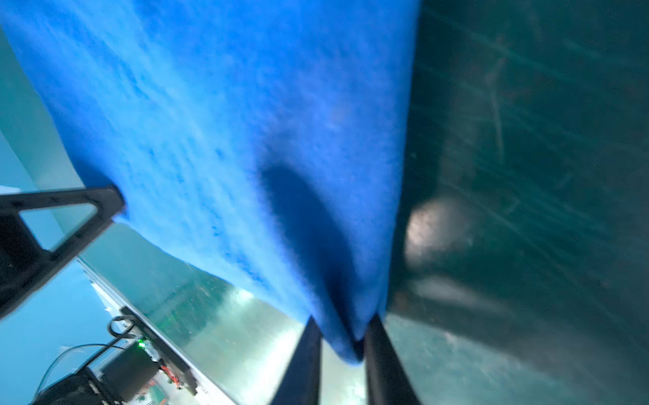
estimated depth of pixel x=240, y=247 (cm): 11.0
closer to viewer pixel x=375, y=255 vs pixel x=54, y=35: pixel x=375, y=255
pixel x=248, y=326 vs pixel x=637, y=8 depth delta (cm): 15.7
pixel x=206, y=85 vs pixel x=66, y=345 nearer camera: pixel x=206, y=85
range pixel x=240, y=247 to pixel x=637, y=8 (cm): 12.2
